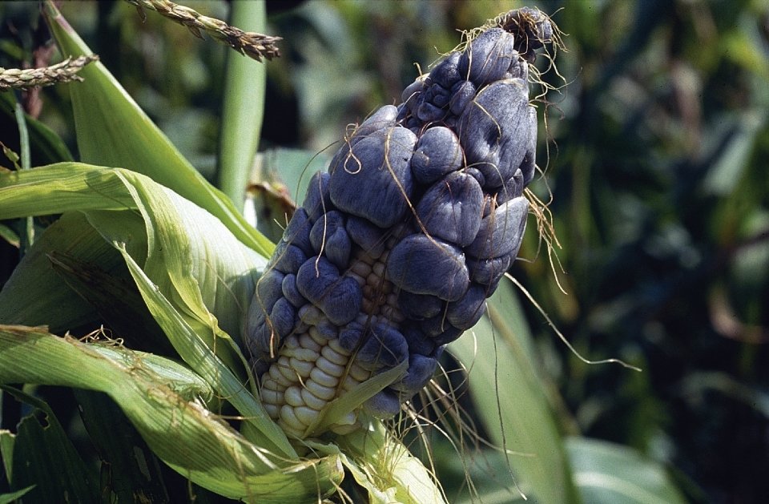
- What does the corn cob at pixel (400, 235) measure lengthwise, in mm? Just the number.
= 195
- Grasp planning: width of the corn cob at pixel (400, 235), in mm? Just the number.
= 85
